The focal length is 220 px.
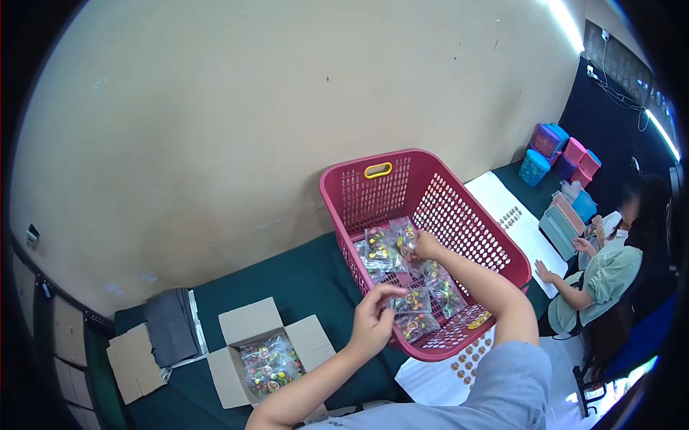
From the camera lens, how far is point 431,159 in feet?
2.27

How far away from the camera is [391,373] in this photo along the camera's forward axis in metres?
0.53

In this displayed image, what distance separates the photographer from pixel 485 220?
56.4cm

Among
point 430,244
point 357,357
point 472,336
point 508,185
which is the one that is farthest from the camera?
point 508,185

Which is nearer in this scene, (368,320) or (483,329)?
(368,320)

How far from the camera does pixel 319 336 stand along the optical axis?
53.5cm

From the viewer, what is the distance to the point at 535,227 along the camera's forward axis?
0.91 m

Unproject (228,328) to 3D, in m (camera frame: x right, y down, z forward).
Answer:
(-0.359, 0.331, 0.526)

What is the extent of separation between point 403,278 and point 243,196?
59.0 cm

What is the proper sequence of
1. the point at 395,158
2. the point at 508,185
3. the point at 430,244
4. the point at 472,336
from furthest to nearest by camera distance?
the point at 508,185, the point at 395,158, the point at 430,244, the point at 472,336

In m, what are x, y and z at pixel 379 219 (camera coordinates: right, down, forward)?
(0.121, 0.004, 0.854)

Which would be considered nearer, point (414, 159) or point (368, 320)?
point (368, 320)

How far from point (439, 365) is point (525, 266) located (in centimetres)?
39.6

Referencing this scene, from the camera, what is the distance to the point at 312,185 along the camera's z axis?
67.9 cm

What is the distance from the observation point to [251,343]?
0.56m

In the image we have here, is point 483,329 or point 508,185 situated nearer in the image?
point 483,329

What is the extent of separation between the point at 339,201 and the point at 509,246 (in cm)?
53.2

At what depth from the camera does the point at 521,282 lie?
419 mm

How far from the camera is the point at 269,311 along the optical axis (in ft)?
1.88

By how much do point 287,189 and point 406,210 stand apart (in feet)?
1.59

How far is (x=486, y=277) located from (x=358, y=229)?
532 mm

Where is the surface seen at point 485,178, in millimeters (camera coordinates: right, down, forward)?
(828, -239, 1124)

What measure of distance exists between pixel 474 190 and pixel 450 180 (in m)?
0.56
